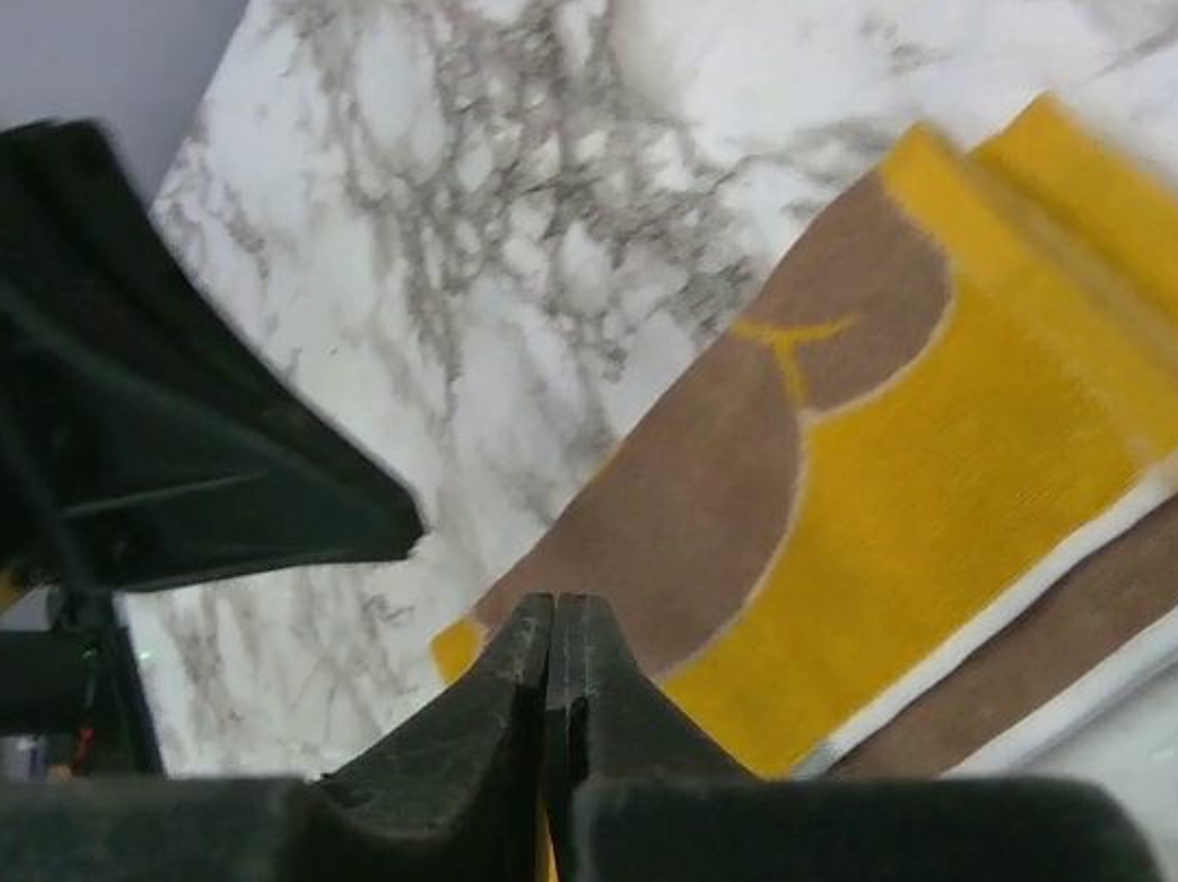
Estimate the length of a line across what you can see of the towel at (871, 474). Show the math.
Physical span ≈ 13.8 cm
Opposite edges: (720, 337), (1116, 695)
Span in pixels = √((1116 - 720)² + (695 - 337)²) = 534 px
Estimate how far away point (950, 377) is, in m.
0.231
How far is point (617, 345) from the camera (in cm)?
33.0
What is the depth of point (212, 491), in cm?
21.6
